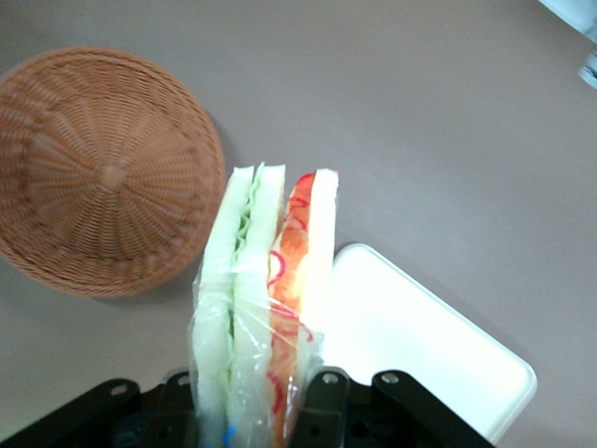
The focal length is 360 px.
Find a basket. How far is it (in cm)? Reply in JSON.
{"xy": [113, 170], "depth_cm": 46.7}
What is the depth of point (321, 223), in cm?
12.1
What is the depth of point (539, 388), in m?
0.56
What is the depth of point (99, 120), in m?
0.46
